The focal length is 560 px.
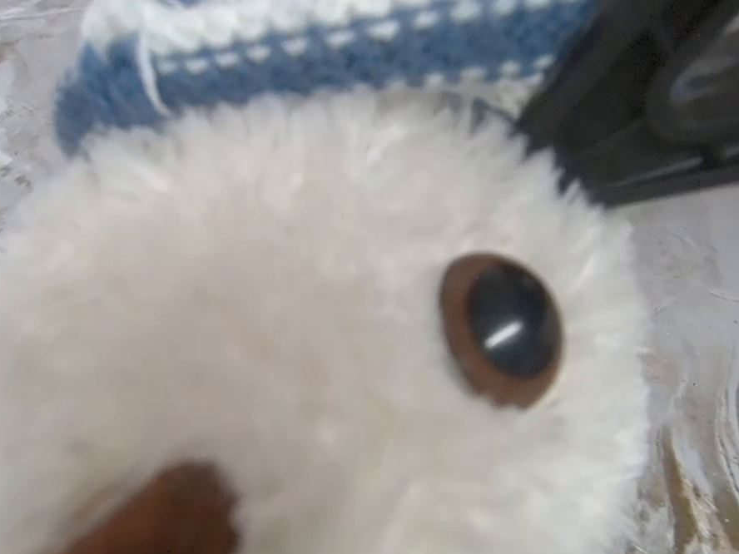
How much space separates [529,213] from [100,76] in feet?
0.18

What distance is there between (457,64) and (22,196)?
0.919 ft

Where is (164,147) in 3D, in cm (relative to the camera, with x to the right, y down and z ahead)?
(-2.7, -1.5, 7.2)

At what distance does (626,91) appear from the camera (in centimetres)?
6.9

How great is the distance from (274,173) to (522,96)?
31 mm

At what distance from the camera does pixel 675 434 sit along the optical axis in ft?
0.70

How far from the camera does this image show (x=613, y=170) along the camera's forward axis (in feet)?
0.25

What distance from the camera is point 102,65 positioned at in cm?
7.2

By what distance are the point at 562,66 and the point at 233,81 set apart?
39mm

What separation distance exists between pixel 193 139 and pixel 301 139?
14 millimetres

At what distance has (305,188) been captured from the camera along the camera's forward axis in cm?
6.8

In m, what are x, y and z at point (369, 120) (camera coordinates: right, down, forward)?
(-0.001, -0.017, 0.070)

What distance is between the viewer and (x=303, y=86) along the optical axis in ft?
0.23

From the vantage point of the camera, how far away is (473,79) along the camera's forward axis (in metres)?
0.07

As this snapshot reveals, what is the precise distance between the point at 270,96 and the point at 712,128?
1.98 inches

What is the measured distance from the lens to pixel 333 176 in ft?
0.22

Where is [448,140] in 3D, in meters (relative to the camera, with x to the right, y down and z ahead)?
(0.009, -0.015, 0.071)

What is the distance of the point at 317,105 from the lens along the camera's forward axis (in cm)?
7.0
